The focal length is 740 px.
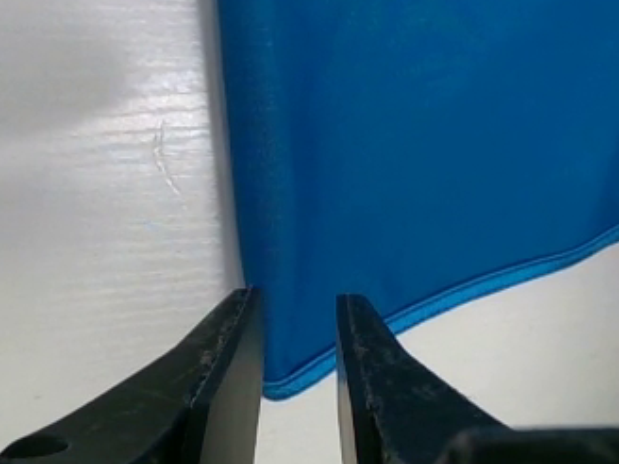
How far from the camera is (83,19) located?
17.5 centimetres

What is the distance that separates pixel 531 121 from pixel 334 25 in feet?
0.29

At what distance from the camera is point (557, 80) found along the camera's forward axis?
254mm

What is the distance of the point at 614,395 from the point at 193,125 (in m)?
0.28

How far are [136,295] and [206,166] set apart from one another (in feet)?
0.14

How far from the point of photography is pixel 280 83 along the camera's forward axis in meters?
0.20

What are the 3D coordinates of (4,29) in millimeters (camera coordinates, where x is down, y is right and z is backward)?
(-46, -69, -168)

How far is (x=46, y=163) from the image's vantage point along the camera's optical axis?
0.19 m

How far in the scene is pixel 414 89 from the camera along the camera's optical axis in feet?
0.74

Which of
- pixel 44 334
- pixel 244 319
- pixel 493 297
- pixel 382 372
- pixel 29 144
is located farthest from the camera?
pixel 493 297

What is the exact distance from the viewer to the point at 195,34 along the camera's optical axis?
189 millimetres

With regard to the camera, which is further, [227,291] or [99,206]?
[227,291]

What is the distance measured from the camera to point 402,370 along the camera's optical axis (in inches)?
3.87

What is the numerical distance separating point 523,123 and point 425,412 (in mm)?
191

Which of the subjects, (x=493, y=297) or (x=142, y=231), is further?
(x=493, y=297)

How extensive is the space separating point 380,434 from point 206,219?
146mm

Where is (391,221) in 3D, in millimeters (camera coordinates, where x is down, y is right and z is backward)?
(-3, 27, -245)

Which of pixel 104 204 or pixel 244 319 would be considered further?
pixel 104 204

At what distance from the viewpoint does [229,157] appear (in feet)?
0.69

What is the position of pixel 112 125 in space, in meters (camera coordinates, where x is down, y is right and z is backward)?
(-0.027, -0.050, -0.190)

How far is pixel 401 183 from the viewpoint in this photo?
24.0cm

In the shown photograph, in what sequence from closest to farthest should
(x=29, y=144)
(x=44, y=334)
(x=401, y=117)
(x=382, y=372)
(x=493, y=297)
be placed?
(x=382, y=372) → (x=29, y=144) → (x=44, y=334) → (x=401, y=117) → (x=493, y=297)

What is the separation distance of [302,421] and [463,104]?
5.02 inches
